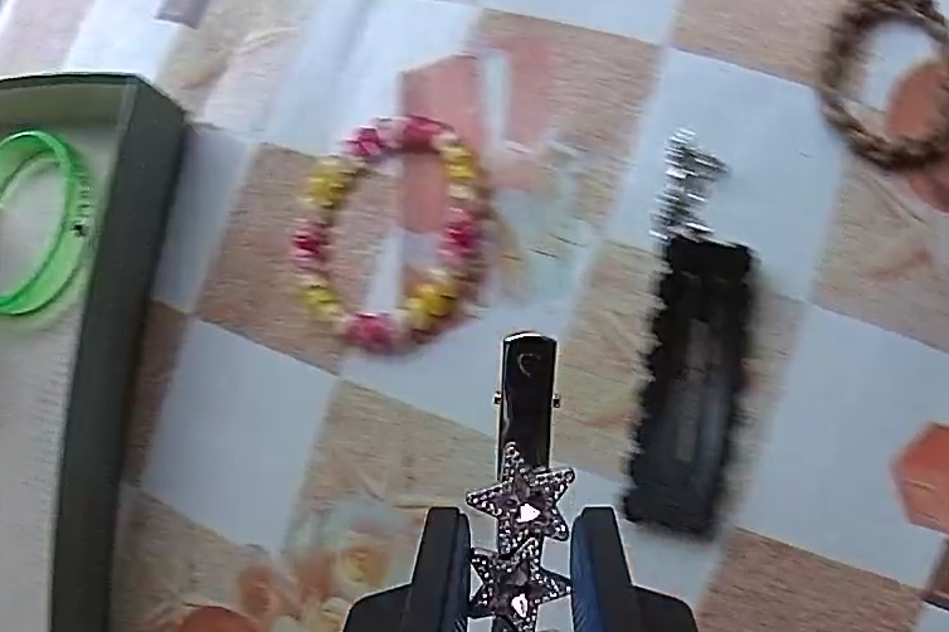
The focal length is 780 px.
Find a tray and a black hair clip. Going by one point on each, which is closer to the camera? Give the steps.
Tray: pixel (20, 416), depth: about 26.7 cm
Black hair clip: pixel (699, 348), depth: about 21.3 cm
Depths: 21.3 < 26.7
Closer: black hair clip
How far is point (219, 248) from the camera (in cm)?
26.0
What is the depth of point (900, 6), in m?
0.213
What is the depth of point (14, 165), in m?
0.283
